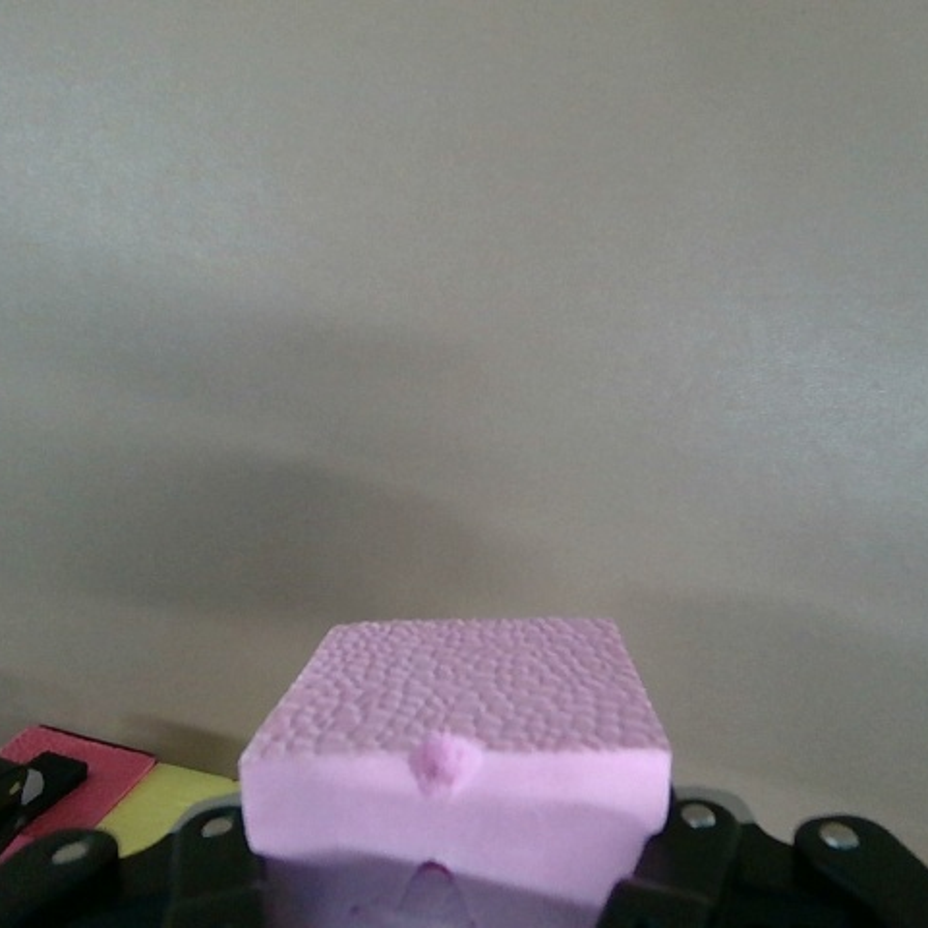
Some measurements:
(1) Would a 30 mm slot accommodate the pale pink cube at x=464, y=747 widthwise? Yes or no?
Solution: no
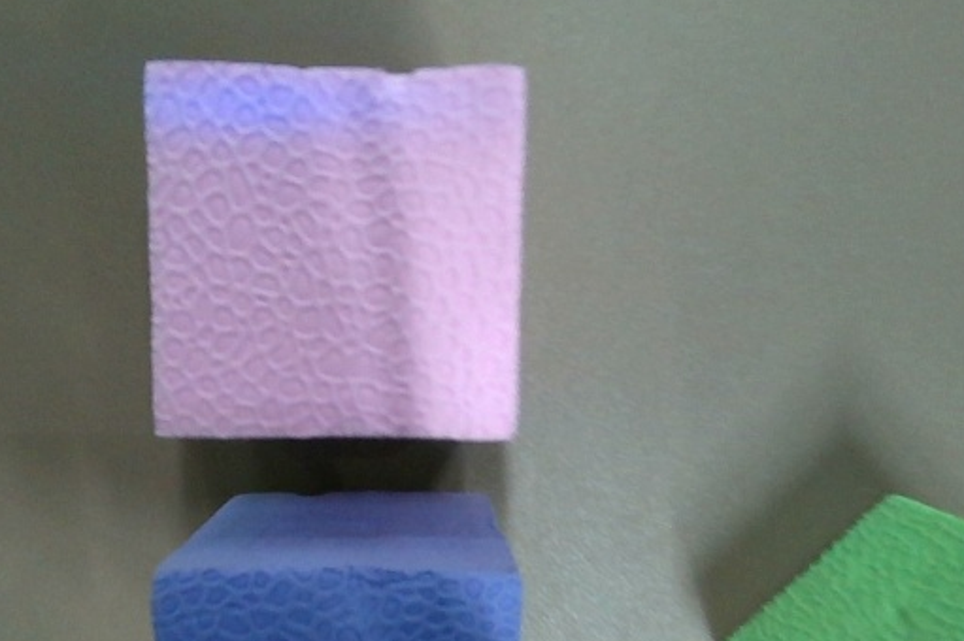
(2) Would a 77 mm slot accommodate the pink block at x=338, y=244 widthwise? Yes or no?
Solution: yes
